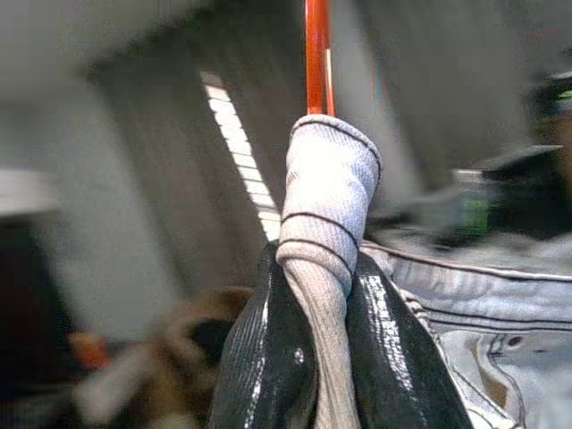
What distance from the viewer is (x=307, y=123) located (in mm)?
92

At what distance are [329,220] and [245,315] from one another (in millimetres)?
25

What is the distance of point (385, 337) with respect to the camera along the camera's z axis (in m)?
0.06

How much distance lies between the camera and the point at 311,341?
2.51 inches

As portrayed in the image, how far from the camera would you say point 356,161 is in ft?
0.28

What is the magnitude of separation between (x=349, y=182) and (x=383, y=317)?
3.0 centimetres

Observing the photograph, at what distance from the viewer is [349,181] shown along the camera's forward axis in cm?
8.0

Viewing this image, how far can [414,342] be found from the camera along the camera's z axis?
62 mm

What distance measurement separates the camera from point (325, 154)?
0.08 metres

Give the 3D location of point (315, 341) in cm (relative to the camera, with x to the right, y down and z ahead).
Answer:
(0.5, 2.2, 6.4)

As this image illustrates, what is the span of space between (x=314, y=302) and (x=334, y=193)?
23 mm

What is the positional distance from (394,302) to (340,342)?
0.01 meters

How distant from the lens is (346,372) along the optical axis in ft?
0.20

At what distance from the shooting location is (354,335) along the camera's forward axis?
65mm

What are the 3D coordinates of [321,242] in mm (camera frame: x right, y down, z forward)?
(6, 5, 71)

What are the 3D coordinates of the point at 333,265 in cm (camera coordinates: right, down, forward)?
(0.8, 1.0, 7.0)
